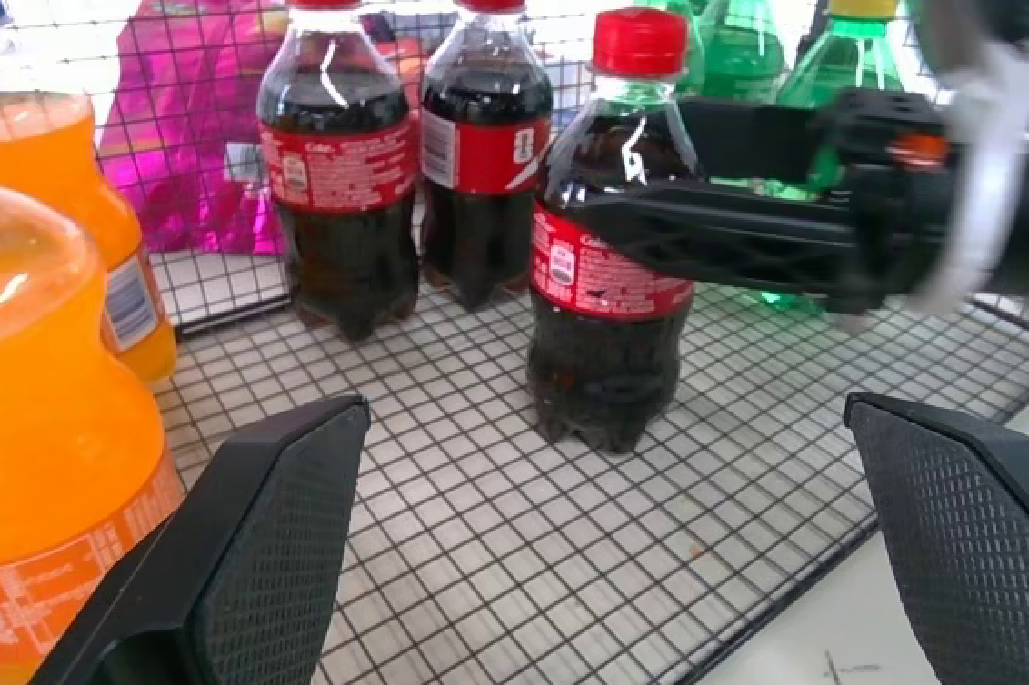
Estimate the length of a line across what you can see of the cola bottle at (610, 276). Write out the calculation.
Actual span: about 16.1 cm
Opposite edges: (599, 445), (630, 8)
Span in pixels = sqrt((630 - 599)^2 + (445 - 8)^2) = 438 px
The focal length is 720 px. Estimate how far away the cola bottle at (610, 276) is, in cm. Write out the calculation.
Depth = focal length * actual span / span in pixels = 720 * 16.1 / 438 = 26.5 cm
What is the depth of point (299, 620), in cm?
7.6
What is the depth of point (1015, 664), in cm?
6.8
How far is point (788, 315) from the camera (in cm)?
38.7
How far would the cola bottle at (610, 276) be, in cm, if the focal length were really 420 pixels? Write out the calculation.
Depth = focal length * actual span / span in pixels = 420 * 16.1 / 438 = 15.4 cm
